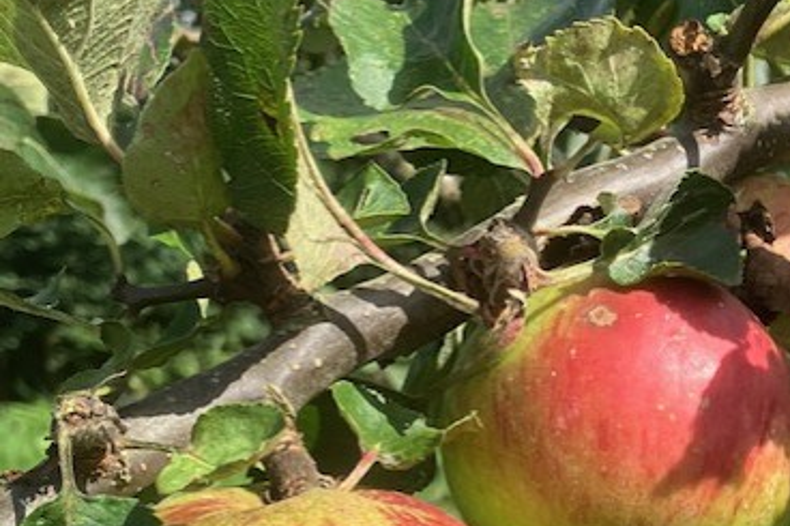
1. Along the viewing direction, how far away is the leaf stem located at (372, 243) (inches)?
17.5
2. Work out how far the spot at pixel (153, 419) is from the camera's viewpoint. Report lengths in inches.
16.9
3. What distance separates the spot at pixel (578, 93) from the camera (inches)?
17.6
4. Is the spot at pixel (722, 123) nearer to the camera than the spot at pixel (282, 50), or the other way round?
spot at pixel (282, 50)
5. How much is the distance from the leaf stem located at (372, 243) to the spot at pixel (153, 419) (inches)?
2.1
